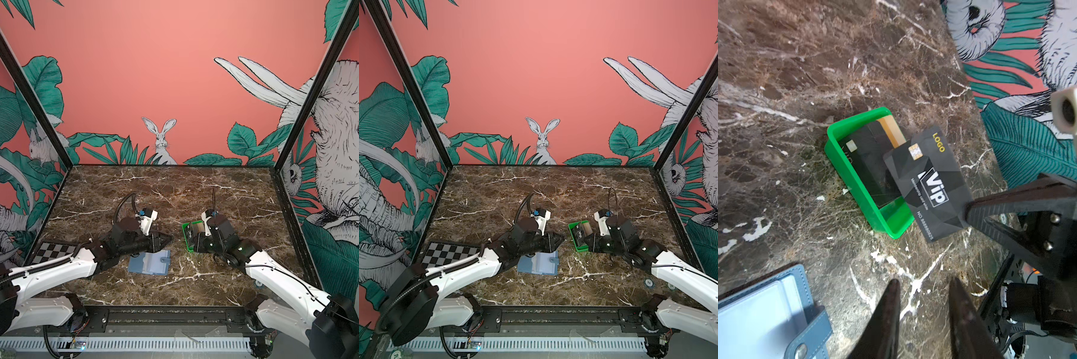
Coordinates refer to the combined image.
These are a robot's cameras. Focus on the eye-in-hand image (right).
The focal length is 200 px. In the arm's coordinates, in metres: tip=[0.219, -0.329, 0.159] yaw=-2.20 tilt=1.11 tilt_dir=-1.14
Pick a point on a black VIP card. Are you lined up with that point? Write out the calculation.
Black VIP card: pixel (927, 183)
Spot straight below the gripper: (810, 282)
Error right in the image ≈ 0.042 m
Error up in the image ≈ 0.071 m
Image right, in the arm's axes = (cos(yaw), sin(yaw)) = (cos(-2.20), sin(-2.20)) = (-0.589, -0.808)
Image up, in the arm's axes = (-sin(yaw), cos(yaw)) = (0.808, -0.589)
Move = error right * image right + error up * image up = 0.042 * (-0.589, -0.808) + 0.071 * (0.808, -0.589) = (0.033, -0.076) m
Goal = tip + move = (0.219, -0.329) + (0.033, -0.076) = (0.252, -0.405) m
Distance to move = sqrt(0.033^2 + (-0.076)^2) = 0.083 m
Lined up (within 0.02 m)? 0.083 >= 0.02, so no
